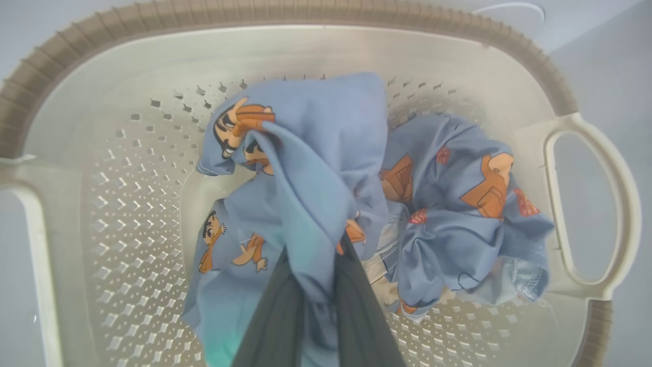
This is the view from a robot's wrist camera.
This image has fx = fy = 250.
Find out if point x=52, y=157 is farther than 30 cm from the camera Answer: no
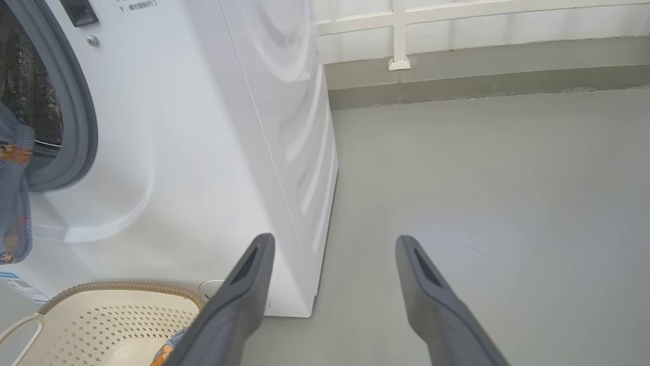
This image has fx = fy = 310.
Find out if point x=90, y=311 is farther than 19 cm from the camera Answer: yes
